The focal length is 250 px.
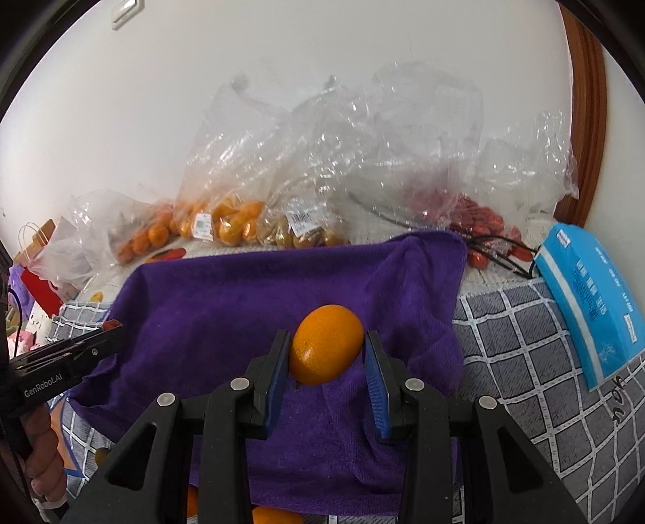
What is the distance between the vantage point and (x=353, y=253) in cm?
22.8

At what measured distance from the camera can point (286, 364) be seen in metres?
0.10

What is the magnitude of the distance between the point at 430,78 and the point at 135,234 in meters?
0.51

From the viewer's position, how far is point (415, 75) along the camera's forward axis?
247mm

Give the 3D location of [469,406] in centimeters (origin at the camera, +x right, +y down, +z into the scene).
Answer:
(4.9, 4.5, 6.6)

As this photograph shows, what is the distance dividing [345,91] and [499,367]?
362mm

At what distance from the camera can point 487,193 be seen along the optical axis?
0.26 metres

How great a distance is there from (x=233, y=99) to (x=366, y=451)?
0.35 metres

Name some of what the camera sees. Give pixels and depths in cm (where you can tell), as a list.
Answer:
- purple towel (225,306): 23.7 cm
- blue tissue pack (592,302)

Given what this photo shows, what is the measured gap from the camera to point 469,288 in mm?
214

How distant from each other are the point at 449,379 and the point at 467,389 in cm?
4.9

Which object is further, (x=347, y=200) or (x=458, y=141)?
(x=347, y=200)

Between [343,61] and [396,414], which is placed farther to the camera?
[343,61]

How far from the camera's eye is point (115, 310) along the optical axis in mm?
206

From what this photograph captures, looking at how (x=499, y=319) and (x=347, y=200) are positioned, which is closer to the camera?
(x=499, y=319)

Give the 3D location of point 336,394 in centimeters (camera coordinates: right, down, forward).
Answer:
(0.6, 8.1, 15.5)

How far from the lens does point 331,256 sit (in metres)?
0.23

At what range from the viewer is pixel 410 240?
0.730ft
